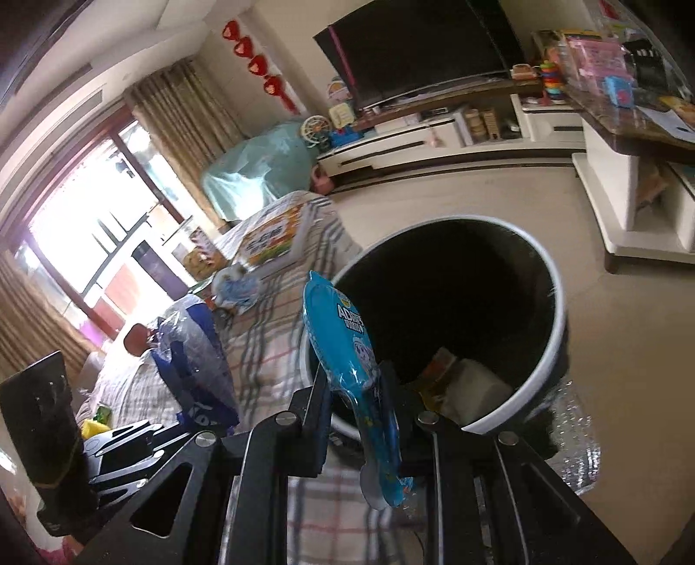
Compare the depth of pixel (439, 112) and pixel (233, 303); which is closer to the camera? Answer: pixel (233, 303)
What's the distance to pixel (158, 194) from the camera position (meters)? Digits only. Answer: 1.95
Find a light blue snack packet and give the pixel. If something is missing from the image, reply n/a. Answer: (348, 348)
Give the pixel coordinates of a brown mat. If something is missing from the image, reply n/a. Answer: n/a
Compute the depth of the bin seen at (521, 409) in camera coordinates. Measure in meters. Digits only. If something is missing from the image, reply n/a. Answer: 0.11
